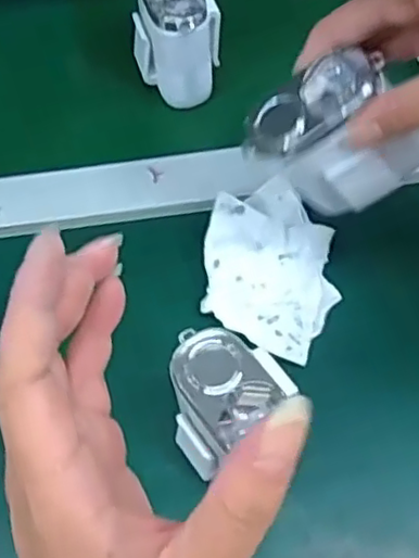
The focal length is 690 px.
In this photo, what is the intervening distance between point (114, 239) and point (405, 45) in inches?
6.72

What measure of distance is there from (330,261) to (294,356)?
6.7 cm

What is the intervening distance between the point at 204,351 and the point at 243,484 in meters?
0.137

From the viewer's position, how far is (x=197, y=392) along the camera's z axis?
0.316 m

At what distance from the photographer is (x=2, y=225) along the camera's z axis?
1.494ft

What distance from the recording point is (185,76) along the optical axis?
461 mm

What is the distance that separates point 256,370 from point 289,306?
93mm

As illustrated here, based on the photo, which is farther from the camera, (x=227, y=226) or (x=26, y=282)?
(x=227, y=226)

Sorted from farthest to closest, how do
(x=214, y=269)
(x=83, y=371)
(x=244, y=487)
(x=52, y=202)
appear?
(x=52, y=202) → (x=214, y=269) → (x=83, y=371) → (x=244, y=487)

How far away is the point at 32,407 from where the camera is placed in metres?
0.194

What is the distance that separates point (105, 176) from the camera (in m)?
0.463

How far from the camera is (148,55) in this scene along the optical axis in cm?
47.2

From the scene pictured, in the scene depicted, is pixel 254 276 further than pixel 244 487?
Yes

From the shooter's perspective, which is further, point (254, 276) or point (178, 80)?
point (178, 80)

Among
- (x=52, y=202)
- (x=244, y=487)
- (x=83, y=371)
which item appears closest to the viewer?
(x=244, y=487)

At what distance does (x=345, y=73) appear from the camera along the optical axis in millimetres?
305

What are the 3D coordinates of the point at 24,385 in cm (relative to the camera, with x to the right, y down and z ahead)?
(-5.1, 2.9, 19.5)

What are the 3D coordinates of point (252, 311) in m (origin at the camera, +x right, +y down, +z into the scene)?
(0.025, 0.019, 0.408)

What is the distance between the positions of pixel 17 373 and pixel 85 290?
0.040 meters

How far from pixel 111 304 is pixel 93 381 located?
0.028 meters

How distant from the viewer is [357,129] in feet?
0.998

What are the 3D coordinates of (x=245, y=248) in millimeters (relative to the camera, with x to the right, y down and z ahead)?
(22, -19, 428)

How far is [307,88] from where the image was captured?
0.311 metres
